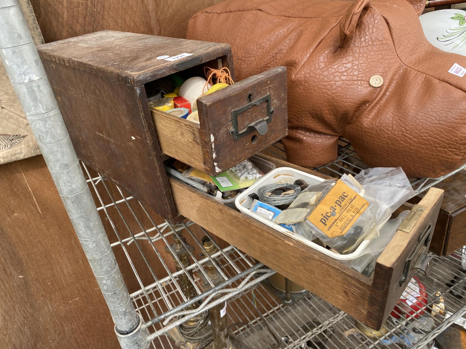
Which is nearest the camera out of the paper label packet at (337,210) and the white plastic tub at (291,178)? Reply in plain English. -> In this photo, of the paper label packet at (337,210) and the white plastic tub at (291,178), the one closer to the camera is the paper label packet.
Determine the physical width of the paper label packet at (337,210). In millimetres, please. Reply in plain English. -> Measured across, the paper label packet at (337,210) comes to 69 millimetres.
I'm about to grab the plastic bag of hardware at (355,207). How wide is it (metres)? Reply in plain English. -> To fit around the plastic bag of hardware at (355,207), the fingers should spread 0.092 metres.
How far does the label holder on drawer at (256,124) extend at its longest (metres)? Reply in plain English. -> End to end, the label holder on drawer at (256,124) spans about 0.073 metres.
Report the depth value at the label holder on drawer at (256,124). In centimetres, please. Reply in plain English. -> The label holder on drawer at (256,124) is at a depth of 71.5 centimetres.
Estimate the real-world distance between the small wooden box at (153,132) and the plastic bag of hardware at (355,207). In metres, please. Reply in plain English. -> The vector from the small wooden box at (153,132) to the plastic bag of hardware at (355,207) has a length of 0.305 metres.
